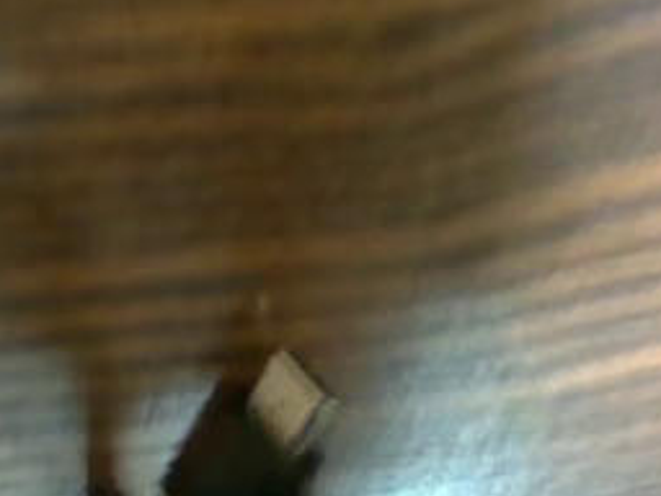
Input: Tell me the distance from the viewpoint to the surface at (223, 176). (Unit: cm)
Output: 7.8 cm
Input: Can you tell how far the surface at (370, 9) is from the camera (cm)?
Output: 7.2 cm
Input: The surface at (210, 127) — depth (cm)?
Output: 7.5 cm
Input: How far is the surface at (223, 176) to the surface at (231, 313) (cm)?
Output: 1.5 cm
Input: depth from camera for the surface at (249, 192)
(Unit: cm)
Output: 7.9 cm
